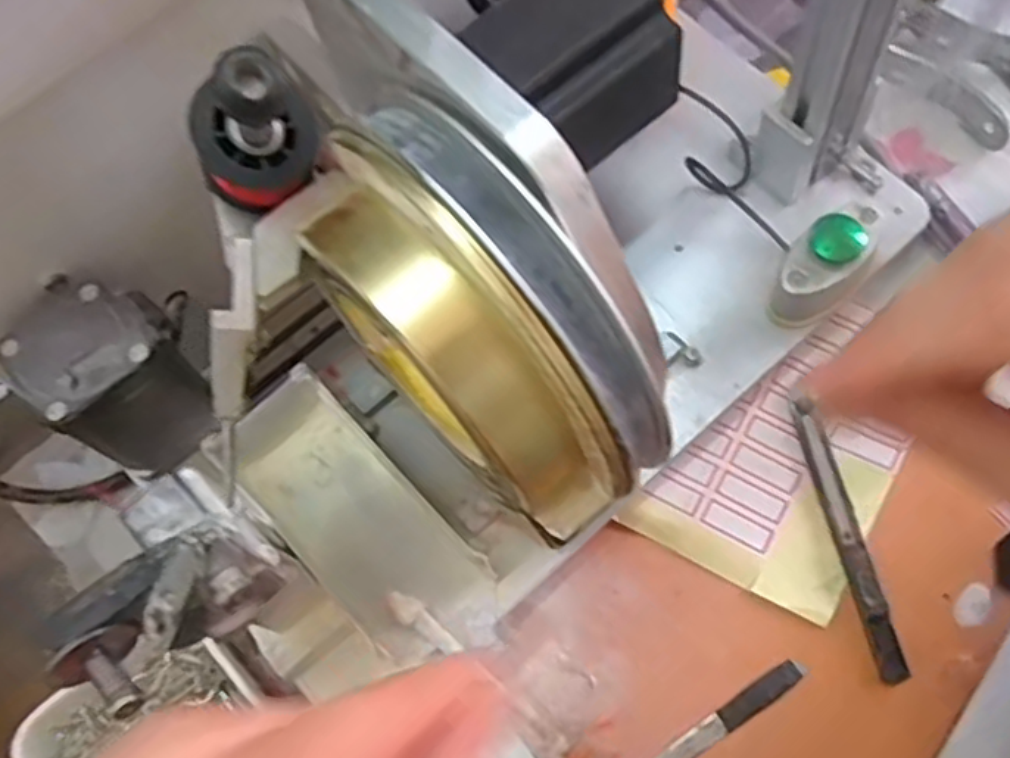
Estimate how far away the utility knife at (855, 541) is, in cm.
35.4
